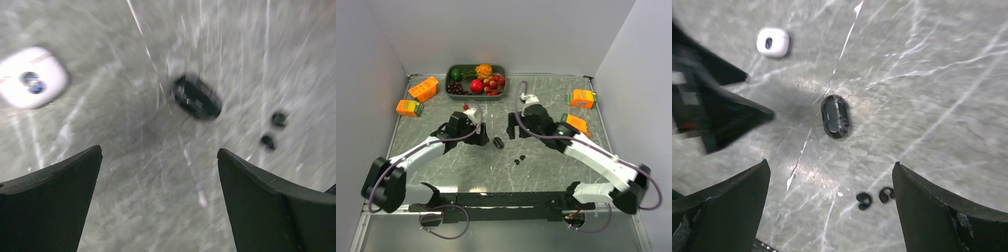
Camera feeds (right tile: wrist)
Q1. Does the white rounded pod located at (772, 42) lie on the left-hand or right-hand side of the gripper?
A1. left

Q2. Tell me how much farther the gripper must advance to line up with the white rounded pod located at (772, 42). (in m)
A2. 0.277

